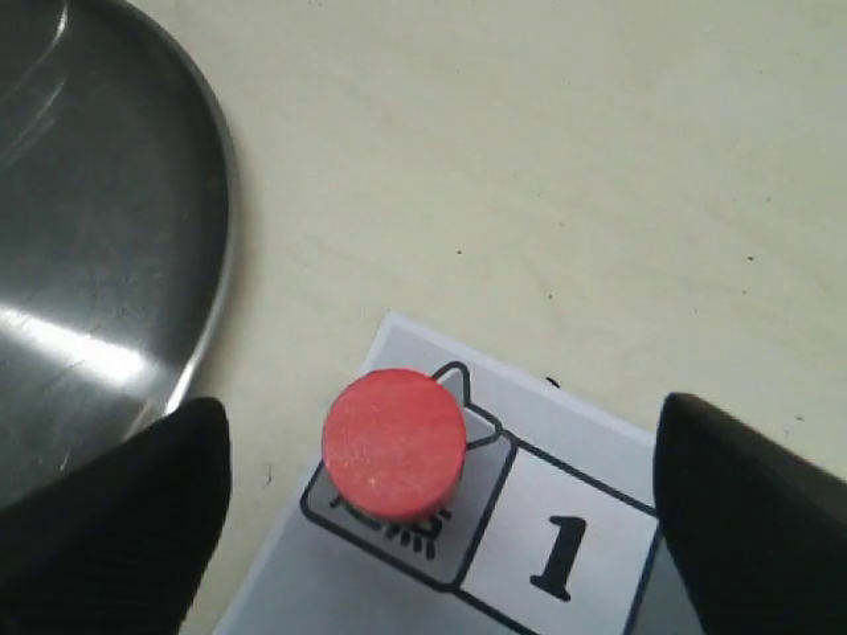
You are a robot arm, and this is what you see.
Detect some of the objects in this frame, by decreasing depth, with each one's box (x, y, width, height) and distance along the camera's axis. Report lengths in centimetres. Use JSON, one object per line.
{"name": "metal bowl", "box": [0, 0, 237, 508], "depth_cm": 23.9}
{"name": "white printed paper sheet", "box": [216, 314, 485, 321], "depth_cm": 19.5}
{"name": "red round disc", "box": [323, 369, 143, 154], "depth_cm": 15.2}

